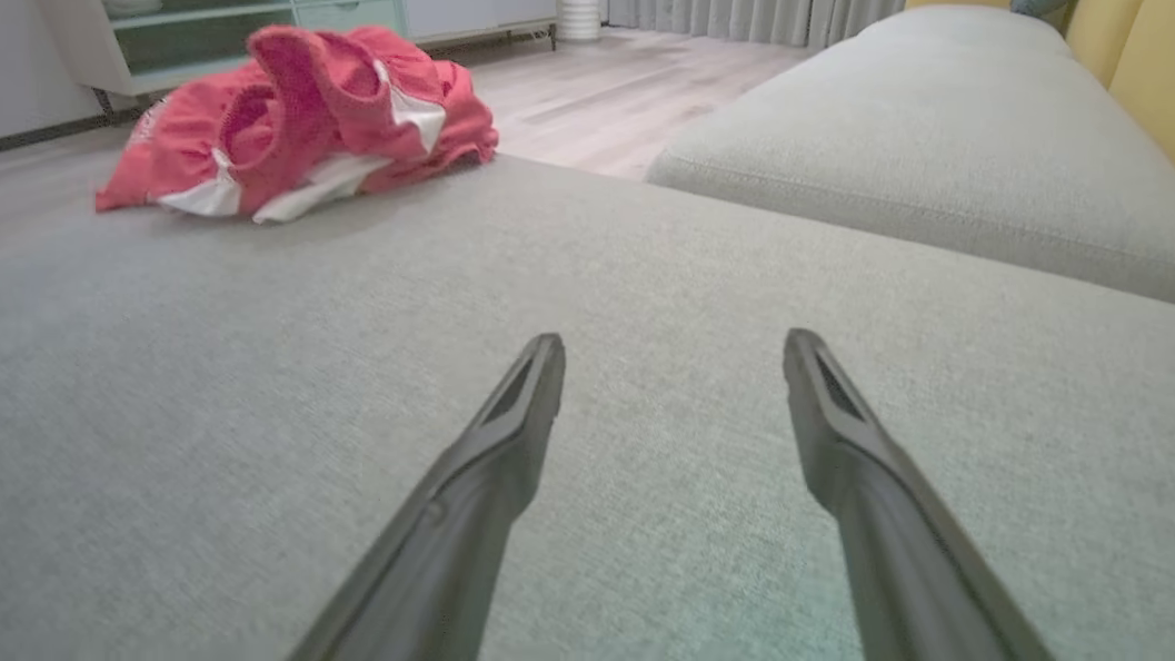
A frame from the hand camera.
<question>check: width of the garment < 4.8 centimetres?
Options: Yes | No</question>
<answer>No</answer>
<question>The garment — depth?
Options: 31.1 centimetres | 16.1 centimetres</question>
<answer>31.1 centimetres</answer>
